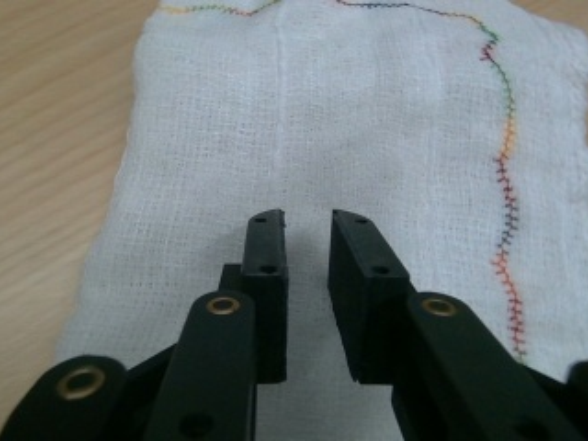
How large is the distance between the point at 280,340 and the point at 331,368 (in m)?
0.057

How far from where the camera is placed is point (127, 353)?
0.402 ft

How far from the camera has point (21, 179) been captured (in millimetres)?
146

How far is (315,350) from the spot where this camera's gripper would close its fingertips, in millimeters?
39

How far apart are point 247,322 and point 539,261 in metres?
0.132

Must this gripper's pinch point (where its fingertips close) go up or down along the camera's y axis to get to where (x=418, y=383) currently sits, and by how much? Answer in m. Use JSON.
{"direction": "down", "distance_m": 0.021}

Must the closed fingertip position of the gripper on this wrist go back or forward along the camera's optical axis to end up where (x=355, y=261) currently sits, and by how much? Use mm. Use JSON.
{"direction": "back", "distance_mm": 34}

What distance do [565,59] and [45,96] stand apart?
0.227 m

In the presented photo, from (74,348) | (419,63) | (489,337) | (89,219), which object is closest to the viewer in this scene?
(489,337)

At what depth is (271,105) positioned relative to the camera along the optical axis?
160 mm

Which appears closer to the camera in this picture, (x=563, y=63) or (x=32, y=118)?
(x=32, y=118)

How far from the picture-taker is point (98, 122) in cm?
15.9

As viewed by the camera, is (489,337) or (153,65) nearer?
(489,337)

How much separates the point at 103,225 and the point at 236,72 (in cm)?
8.0

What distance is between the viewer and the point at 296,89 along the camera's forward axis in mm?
163

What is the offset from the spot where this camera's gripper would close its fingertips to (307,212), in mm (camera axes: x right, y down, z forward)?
(2, -10, 39)

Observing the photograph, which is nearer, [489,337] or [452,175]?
[489,337]

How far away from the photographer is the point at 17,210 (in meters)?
0.142

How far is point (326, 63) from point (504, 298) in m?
0.115

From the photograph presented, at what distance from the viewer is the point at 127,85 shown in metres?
0.167

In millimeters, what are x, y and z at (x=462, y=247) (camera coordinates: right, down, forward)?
(62, 10, 152)

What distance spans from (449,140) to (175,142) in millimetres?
109

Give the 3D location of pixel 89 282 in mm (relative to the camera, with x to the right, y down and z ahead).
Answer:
(-71, 21, 133)

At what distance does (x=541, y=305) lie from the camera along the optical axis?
14.7 cm

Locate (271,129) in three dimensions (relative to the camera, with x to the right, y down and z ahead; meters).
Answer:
(-0.009, -0.036, 0.158)

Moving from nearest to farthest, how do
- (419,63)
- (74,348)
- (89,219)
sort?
(74,348), (89,219), (419,63)

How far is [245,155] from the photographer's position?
15.3cm
